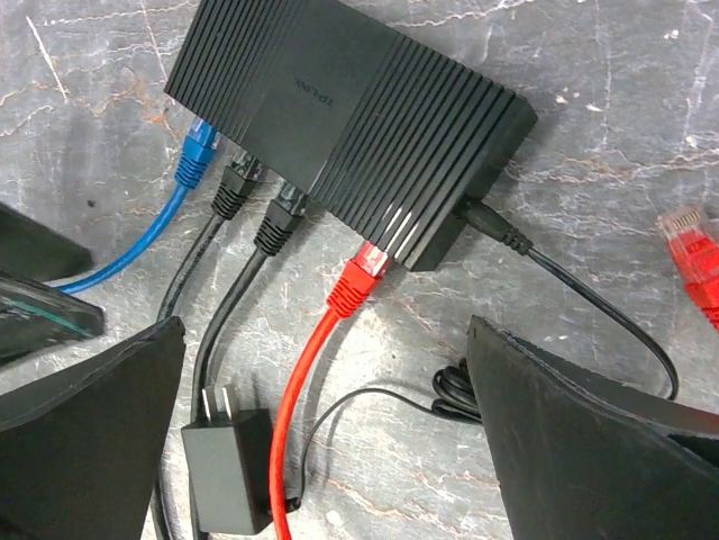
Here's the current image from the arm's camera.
If a tag for the gripper must sit beside it facing the black adapter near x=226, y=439, should it go on the gripper's left or right side?
Options: right | left
Answer: left
To bring the camera into contact with one of the red plug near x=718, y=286 or the black adapter, which needs more travel?
Options: the red plug | the black adapter
Answer: the black adapter
First claim: the black adapter is closer to the camera than the red plug. Second claim: the red plug is closer to the camera than the black adapter. Which should be rejected, the first claim or the second claim?
Options: the second claim | the first claim
Answer: the first claim
If a person has spotted the black adapter, is looking leftward in the picture the right advice for finding the red plug?
Options: no | yes
Answer: no
Would you need to subtract from the red plug's x-coordinate to reach the centre's x?
Options: yes | no
Answer: yes
If you crop this photo from the top edge downward, is the red plug the last of the two to be cut away, compared with the black adapter?
Options: no | yes
Answer: no
